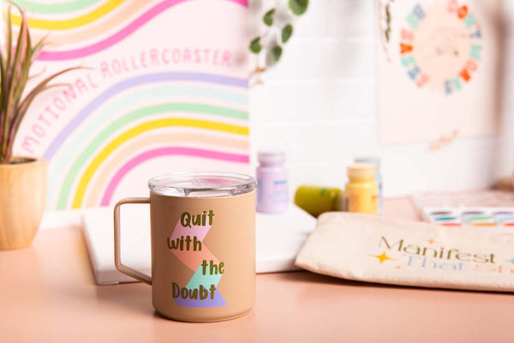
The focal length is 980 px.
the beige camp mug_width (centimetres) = 12
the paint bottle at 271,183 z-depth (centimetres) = 118
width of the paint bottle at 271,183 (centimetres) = 4
